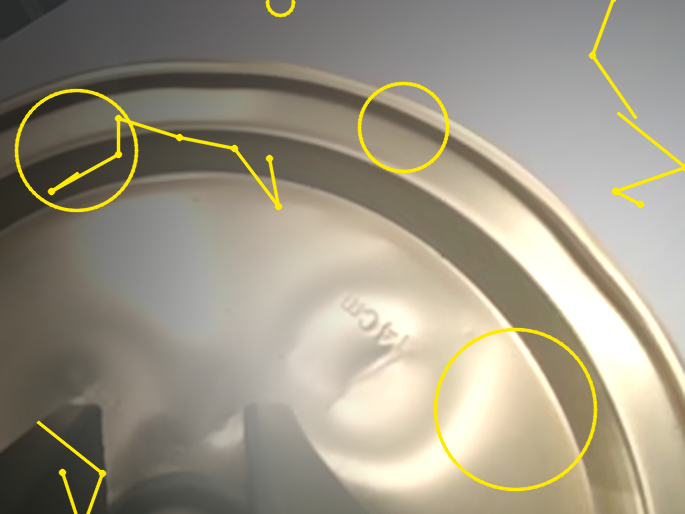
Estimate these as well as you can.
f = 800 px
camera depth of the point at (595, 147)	335 millimetres
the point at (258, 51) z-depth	345 millimetres
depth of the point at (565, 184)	331 millimetres
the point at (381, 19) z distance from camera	351 millimetres
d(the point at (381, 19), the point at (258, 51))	56 millimetres
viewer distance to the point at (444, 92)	341 millimetres
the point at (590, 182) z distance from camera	331 millimetres
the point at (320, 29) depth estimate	349 millimetres
